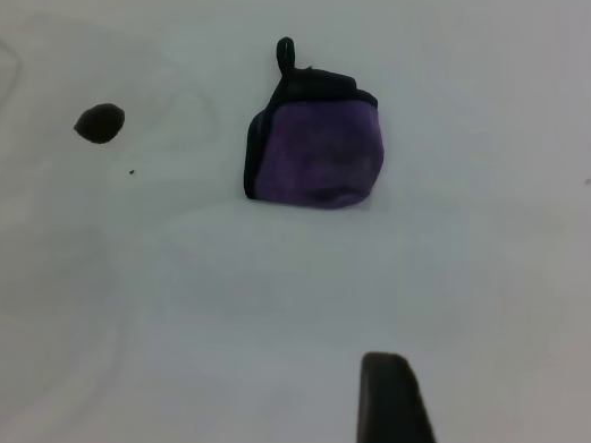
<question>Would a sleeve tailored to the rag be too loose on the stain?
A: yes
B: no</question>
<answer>A</answer>
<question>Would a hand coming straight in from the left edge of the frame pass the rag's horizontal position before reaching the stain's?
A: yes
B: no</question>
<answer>B</answer>
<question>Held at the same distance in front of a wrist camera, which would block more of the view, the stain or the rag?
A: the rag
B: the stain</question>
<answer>A</answer>
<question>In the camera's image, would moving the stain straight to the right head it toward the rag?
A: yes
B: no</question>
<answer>A</answer>
